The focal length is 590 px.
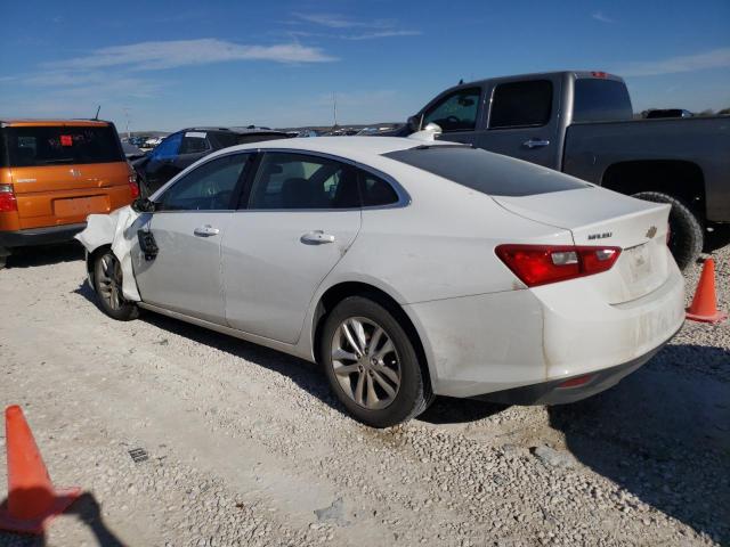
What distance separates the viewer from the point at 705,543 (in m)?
2.33

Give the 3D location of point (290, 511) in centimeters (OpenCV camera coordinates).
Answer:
(-33, 106, 263)

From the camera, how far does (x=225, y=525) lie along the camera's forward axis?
2.54m

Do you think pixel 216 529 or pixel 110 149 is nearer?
pixel 216 529

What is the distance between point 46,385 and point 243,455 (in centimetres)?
178

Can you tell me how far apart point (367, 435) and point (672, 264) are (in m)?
1.94

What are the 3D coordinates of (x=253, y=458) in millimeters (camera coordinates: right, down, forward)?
(-576, 960, 3055)

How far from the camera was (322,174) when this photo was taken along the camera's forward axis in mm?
3549

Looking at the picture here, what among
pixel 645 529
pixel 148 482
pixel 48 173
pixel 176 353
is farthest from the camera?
pixel 48 173

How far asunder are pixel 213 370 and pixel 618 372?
2.68 meters

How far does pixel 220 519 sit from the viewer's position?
2.59m

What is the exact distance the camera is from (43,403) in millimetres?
3713

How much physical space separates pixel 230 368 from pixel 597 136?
425 cm

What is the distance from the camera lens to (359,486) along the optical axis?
2807 mm

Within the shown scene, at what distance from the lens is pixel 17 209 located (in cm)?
689

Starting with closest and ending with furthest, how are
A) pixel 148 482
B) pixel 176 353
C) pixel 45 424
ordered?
pixel 148 482 < pixel 45 424 < pixel 176 353

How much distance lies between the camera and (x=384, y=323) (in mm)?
3039

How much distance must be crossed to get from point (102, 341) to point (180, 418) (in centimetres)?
175

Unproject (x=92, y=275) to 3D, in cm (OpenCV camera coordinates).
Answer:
(-254, 2, 551)

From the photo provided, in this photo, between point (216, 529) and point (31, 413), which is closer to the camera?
point (216, 529)

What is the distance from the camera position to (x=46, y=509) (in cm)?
260

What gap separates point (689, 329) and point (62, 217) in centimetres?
687
